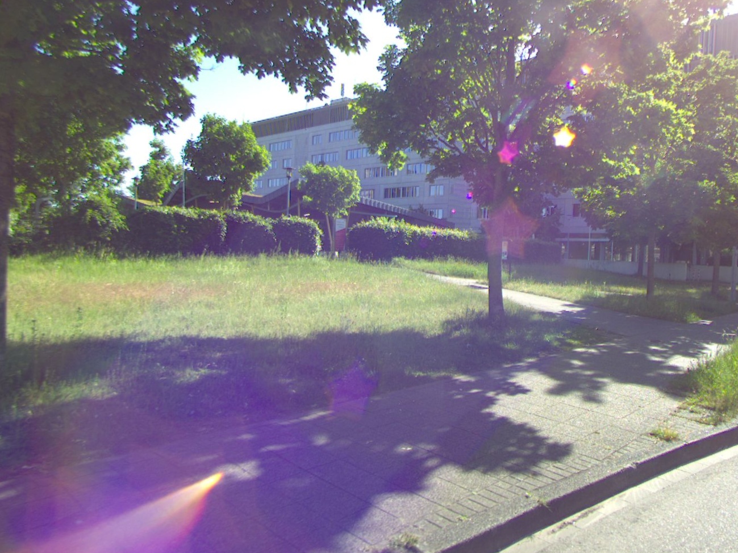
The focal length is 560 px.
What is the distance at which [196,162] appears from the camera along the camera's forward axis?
26012 millimetres

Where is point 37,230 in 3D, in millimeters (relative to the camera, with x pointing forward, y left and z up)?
(20504, 11712, 1560)

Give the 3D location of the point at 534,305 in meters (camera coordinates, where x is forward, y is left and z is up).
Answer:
(14.54, -4.34, -0.73)

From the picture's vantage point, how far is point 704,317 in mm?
14191

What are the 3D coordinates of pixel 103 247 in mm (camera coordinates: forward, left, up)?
(20312, 9347, 1004)

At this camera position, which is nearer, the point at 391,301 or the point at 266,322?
the point at 266,322

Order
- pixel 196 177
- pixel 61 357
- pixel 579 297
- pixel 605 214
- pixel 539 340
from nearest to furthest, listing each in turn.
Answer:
1. pixel 61 357
2. pixel 539 340
3. pixel 605 214
4. pixel 579 297
5. pixel 196 177

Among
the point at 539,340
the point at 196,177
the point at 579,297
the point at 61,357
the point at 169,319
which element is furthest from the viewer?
the point at 196,177

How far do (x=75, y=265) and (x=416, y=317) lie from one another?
12.3 meters

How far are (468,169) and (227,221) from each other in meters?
16.1

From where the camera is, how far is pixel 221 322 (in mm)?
9534

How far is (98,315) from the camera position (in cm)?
1002

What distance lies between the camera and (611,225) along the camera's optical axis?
656 inches

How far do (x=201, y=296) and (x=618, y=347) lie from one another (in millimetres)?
8485

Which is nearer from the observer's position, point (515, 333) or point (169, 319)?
point (515, 333)

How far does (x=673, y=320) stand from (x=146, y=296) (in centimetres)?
1214

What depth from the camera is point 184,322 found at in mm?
9349

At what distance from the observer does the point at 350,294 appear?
48.7 feet

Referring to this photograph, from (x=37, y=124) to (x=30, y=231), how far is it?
15528 millimetres

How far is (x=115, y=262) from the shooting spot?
738 inches

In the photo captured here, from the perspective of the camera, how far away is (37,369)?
5050 millimetres

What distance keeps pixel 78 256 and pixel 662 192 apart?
18609 mm

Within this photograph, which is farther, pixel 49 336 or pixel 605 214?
pixel 605 214
